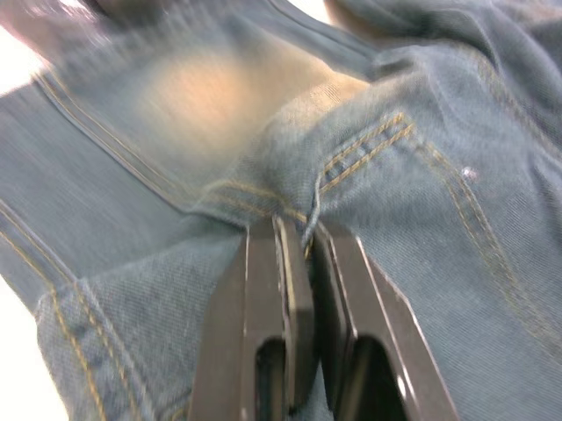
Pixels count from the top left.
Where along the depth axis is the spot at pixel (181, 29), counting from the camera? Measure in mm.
177 millimeters
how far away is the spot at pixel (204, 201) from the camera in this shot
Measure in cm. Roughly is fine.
12 centimeters
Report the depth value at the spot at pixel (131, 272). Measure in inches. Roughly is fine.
4 inches
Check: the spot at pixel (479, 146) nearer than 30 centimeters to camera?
Yep
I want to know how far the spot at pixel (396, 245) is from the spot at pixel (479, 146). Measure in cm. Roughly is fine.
6 centimeters
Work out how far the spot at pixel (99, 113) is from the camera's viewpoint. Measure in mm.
146 millimeters
